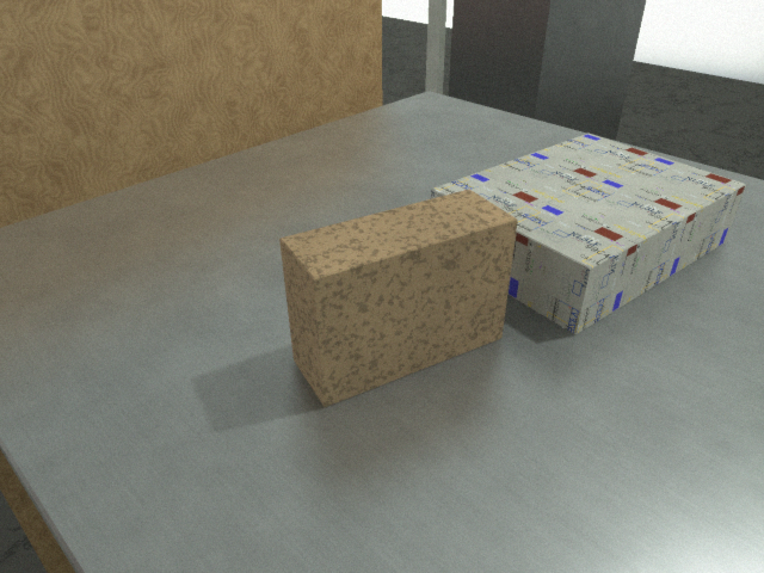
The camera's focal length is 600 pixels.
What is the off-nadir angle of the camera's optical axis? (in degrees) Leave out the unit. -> 56
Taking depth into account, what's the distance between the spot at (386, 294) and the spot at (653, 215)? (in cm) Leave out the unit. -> 24.1
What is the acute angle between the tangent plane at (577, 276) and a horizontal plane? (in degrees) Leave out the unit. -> 90
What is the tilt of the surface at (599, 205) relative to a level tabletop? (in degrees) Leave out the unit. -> 0
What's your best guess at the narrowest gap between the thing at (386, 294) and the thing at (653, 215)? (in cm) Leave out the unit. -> 3.7
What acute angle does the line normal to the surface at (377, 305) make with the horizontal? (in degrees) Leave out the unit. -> 0
